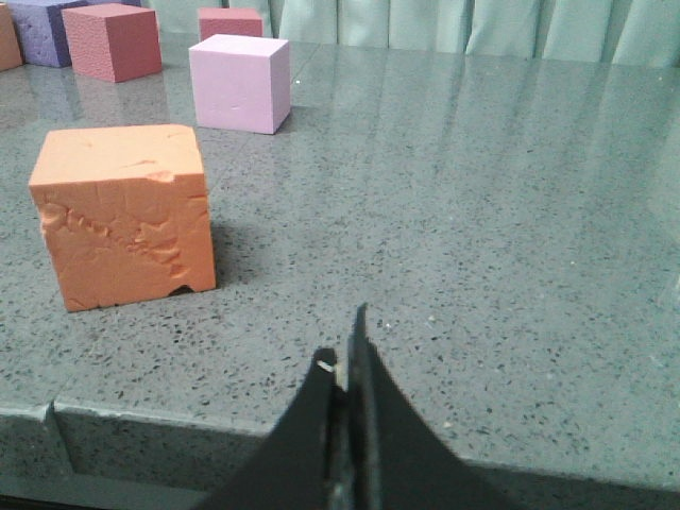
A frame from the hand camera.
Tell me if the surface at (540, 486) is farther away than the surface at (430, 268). No.
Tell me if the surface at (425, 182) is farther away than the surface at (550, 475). Yes.
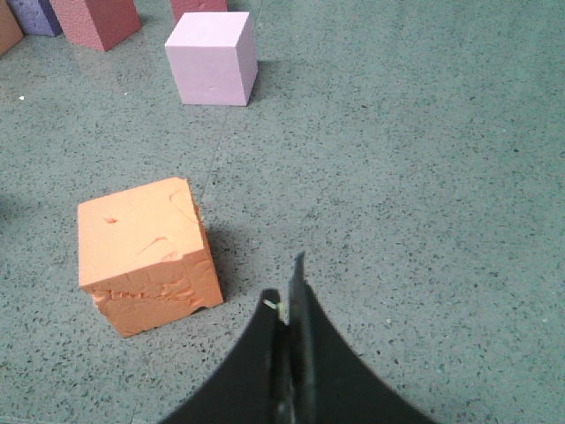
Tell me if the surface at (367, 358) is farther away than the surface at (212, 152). No.
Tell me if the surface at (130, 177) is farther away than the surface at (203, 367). Yes.
